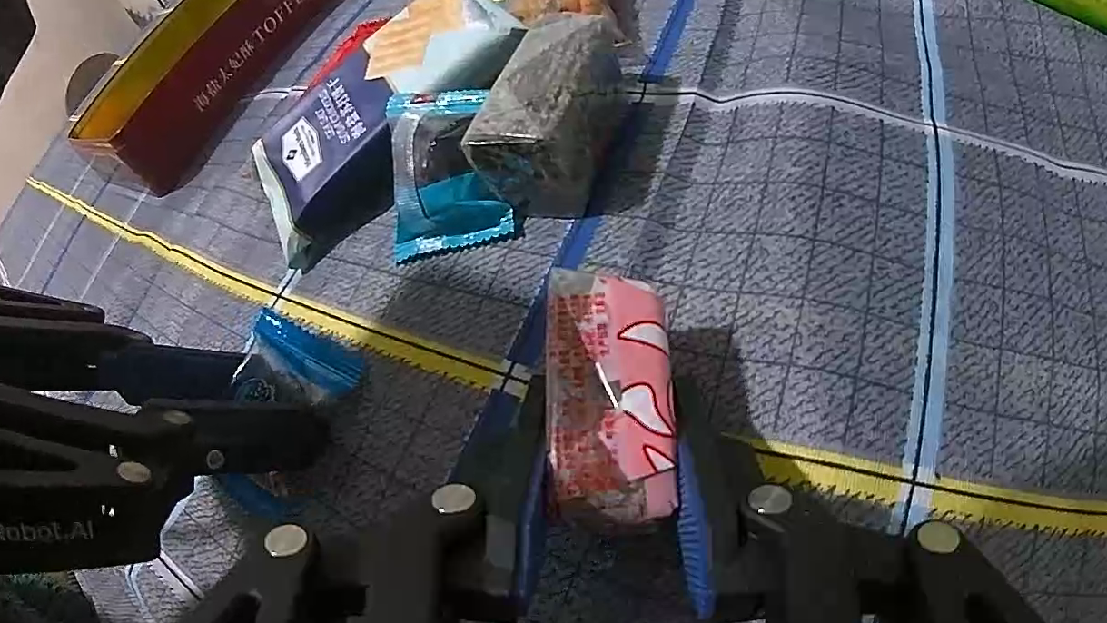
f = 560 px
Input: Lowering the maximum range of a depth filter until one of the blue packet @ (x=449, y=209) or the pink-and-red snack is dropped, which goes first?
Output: the blue packet
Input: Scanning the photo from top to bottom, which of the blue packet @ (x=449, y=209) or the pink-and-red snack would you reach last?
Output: the pink-and-red snack
